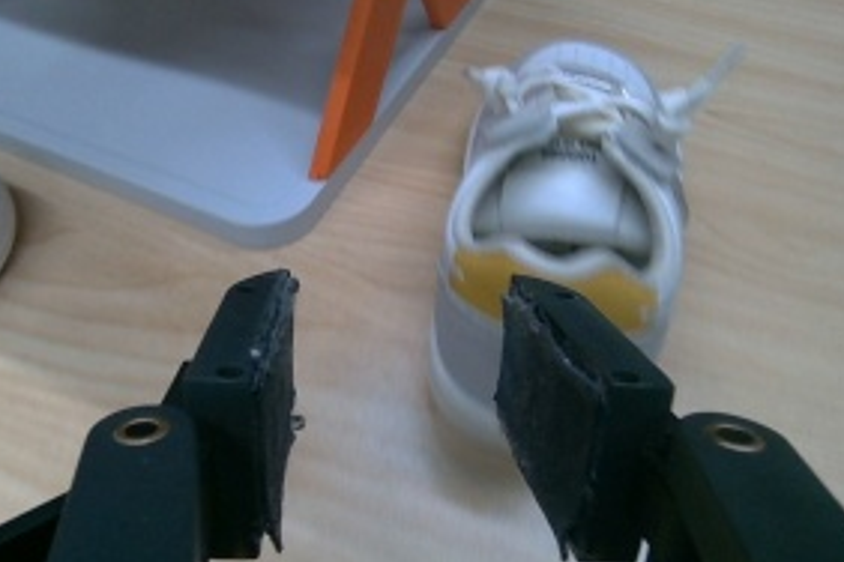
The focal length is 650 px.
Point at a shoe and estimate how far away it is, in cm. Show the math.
Location: (570, 207)
Opposite edges: (450, 220), (680, 258)
Span in the image = sqrt((680 - 450)^2 + (258 - 220)^2) = 233 px
True span: about 5.8 cm
Distance = focal length * true span / span in the image = 650 * 5.8 / 233 = 16.2 cm
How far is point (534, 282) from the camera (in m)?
0.105
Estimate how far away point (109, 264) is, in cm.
23.0
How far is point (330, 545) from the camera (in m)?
0.171
